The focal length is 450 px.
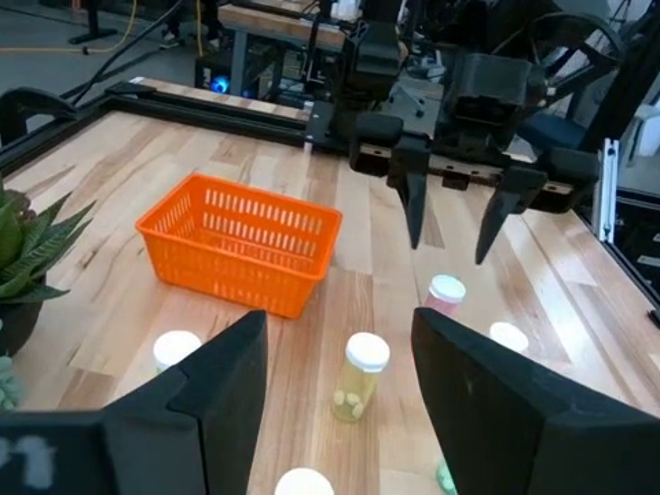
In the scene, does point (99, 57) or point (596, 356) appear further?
point (99, 57)

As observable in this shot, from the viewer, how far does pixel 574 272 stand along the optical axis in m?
0.53

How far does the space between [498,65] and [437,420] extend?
0.29 m

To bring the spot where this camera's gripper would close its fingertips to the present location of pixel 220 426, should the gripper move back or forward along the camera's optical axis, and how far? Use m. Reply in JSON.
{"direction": "back", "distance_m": 0.043}

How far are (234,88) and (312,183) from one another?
5.281 feet

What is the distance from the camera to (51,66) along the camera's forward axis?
10.637ft

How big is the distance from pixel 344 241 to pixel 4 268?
32.0 centimetres

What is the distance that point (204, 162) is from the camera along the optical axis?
0.58m

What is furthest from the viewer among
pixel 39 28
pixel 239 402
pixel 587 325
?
pixel 39 28

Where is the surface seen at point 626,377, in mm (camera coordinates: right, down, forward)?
(257, 113, 398)

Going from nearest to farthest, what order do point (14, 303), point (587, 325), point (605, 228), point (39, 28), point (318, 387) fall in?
point (14, 303)
point (318, 387)
point (587, 325)
point (605, 228)
point (39, 28)

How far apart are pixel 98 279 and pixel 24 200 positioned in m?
0.12

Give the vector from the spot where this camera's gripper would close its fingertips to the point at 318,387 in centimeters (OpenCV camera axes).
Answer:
(-1.3, 8.0, 20.8)

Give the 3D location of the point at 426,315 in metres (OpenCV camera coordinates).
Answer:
(0.021, 0.015, 0.100)

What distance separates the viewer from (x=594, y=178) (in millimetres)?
337

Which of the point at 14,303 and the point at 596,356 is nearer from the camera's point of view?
the point at 14,303

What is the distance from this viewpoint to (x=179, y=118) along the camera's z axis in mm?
671

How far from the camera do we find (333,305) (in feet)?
1.29

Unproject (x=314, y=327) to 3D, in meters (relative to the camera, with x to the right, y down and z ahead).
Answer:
(-0.014, 0.066, 0.367)

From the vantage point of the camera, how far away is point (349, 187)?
60.1 cm

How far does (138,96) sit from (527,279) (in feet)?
2.02

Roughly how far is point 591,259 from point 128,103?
26.94 inches

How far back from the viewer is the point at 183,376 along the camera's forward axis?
70mm

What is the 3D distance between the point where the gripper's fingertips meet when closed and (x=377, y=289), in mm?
322

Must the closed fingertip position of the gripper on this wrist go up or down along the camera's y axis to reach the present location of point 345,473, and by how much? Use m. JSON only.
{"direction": "down", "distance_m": 0.117}

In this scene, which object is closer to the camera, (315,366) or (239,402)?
(239,402)

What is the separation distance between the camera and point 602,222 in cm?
63.2
